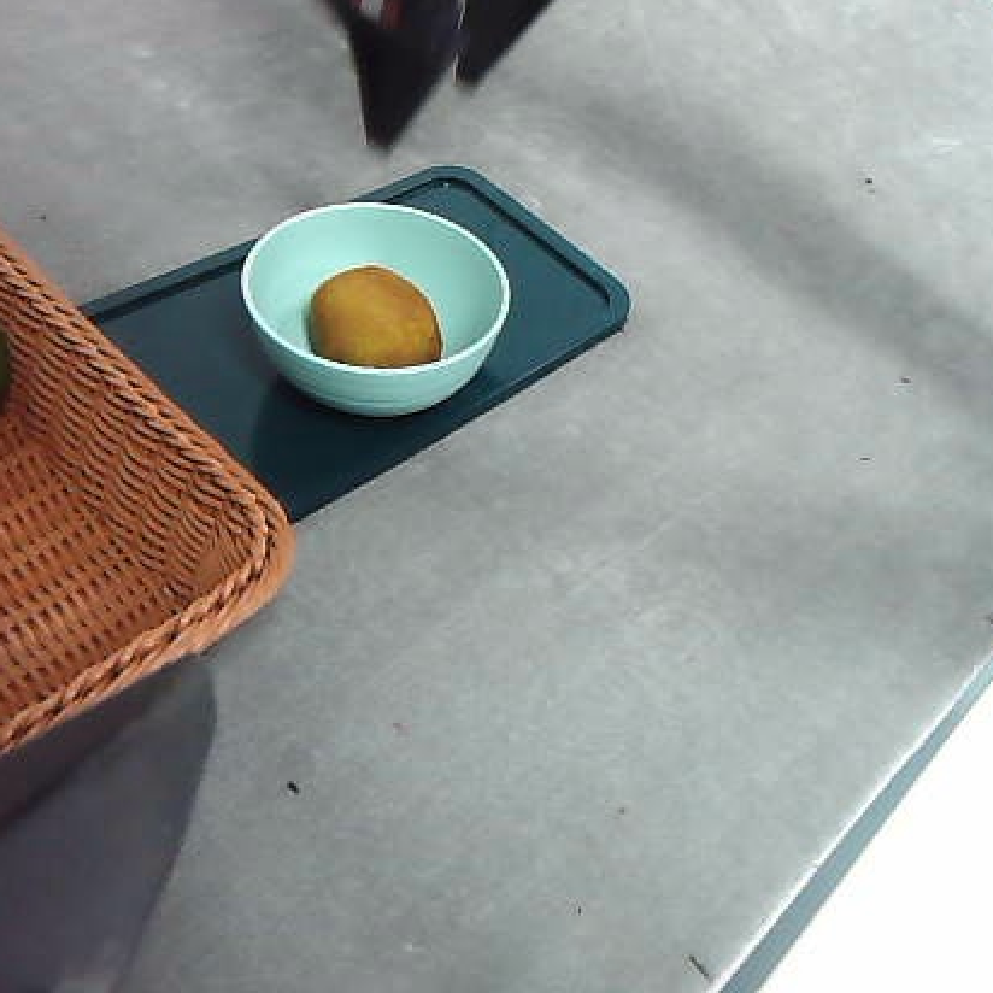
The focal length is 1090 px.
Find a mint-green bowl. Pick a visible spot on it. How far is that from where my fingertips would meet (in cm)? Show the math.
Where the fingertips would meet: at (632, 679), depth ≈ 12.3 cm
Mint-green bowl: at (328, 239), depth ≈ 54.2 cm
Ahead = object depth - fingertip depth = 54.2 - 12.3 = 41.9 cm
Right of the fingertips ≈ -14.7 cm
Down from the fingertips ≈ -11.7 cm
Straight-line distance = √(ahead² + right² + down²) = √(41.9² + (-14.7)² + (-11.7)²) = 45.9 cm
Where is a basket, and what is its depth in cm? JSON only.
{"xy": [44, 557], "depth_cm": 43.3}
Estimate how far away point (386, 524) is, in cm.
48.9
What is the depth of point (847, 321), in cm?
65.1
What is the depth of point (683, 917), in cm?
39.7
